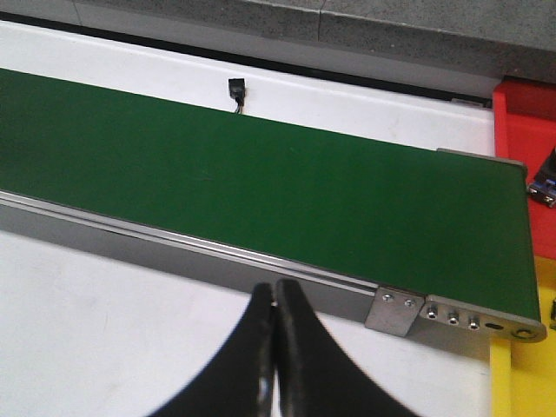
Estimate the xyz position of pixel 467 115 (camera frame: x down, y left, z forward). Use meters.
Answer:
(-0.101, -0.235, 0.526)

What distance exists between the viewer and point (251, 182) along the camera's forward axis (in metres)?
0.363

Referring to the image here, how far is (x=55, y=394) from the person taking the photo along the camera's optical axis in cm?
32.3

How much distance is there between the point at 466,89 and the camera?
0.531 metres

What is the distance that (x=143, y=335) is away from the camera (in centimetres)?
35.1

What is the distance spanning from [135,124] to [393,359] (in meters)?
0.308

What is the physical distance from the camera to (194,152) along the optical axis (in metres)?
0.386

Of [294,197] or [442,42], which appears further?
[442,42]

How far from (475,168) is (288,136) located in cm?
16.6

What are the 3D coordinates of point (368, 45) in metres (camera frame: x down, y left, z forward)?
(-0.181, -0.110, 0.509)

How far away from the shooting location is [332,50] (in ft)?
1.783

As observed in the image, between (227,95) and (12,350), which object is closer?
(12,350)

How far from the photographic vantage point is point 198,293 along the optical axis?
375mm

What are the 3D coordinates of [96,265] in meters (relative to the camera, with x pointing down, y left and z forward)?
(0.061, 0.163, 0.393)

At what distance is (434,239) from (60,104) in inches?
14.62

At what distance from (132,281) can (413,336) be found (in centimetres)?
24.4

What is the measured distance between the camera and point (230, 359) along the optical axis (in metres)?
0.077

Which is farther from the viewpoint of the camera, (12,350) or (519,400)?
(12,350)

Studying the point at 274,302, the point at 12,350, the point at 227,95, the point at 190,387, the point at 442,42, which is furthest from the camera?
the point at 227,95

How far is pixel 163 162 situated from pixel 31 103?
16.5 centimetres

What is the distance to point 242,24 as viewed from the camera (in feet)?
1.762

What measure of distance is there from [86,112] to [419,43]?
0.366 meters

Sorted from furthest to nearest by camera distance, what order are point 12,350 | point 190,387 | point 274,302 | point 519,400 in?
point 12,350 → point 519,400 → point 274,302 → point 190,387
